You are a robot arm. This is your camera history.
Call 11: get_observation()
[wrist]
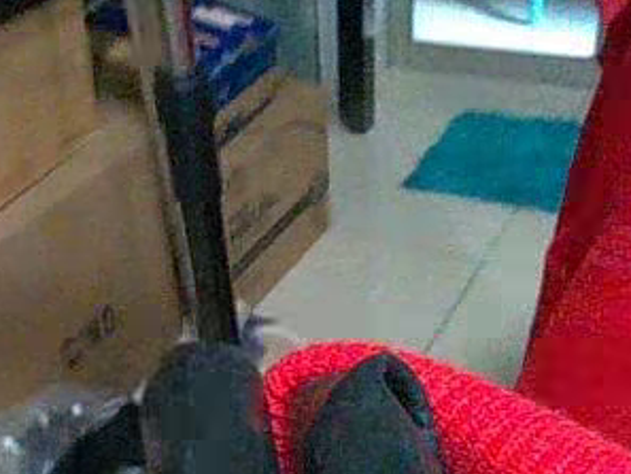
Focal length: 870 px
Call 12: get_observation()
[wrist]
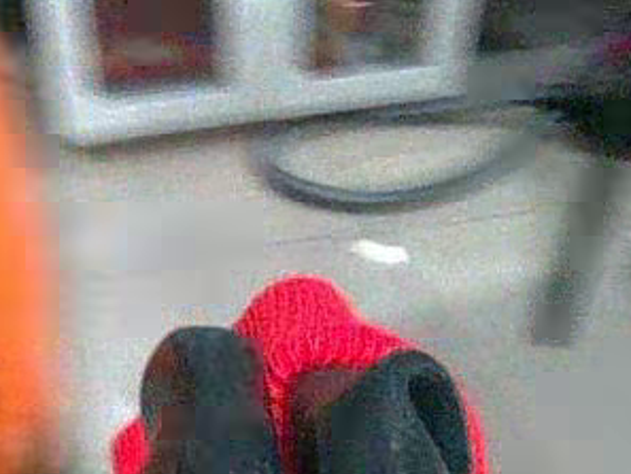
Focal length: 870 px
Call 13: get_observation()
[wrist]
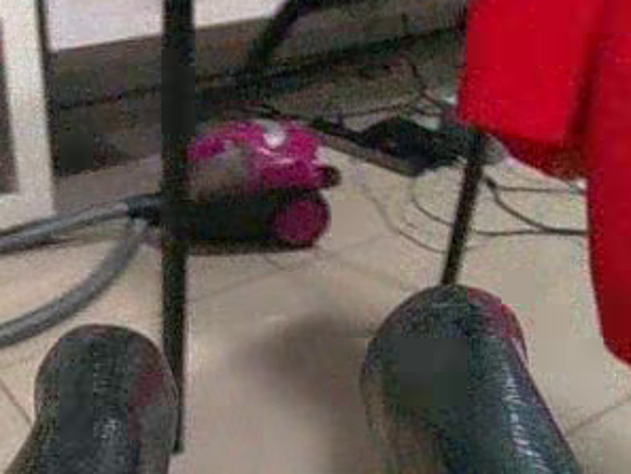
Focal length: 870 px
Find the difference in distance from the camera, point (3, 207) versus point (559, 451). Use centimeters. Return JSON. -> {"estimate_cm": 133.3}
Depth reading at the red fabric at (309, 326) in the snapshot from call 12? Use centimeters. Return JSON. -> {"estimate_cm": 10.3}
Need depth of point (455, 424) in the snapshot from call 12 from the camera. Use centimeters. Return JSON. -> {"estimate_cm": 8.8}
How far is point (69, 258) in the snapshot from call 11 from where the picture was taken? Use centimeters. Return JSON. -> {"estimate_cm": 105.4}
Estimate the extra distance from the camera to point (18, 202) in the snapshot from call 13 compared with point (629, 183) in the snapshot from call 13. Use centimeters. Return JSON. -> {"estimate_cm": 93.2}
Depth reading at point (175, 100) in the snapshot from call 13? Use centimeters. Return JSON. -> {"estimate_cm": 85.1}
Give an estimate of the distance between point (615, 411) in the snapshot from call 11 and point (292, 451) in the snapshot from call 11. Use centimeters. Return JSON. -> {"estimate_cm": 33.6}
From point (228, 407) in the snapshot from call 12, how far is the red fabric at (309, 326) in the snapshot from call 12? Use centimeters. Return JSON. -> {"estimate_cm": 2.6}
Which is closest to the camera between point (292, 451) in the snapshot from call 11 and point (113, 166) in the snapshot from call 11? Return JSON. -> {"estimate": "point (292, 451) in the snapshot from call 11"}
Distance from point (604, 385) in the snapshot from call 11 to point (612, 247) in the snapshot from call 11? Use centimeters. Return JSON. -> {"estimate_cm": 6.4}
